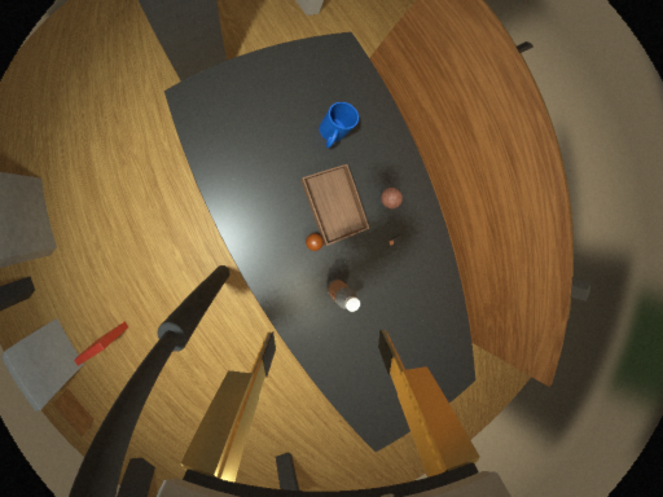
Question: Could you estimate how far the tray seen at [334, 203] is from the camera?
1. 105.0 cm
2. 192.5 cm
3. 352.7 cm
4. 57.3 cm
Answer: 4

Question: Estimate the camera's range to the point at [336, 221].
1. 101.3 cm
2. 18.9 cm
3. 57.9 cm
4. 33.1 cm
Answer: 3

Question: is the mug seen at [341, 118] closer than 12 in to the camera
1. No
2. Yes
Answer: 1

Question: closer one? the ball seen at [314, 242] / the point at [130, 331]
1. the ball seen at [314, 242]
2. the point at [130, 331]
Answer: 1

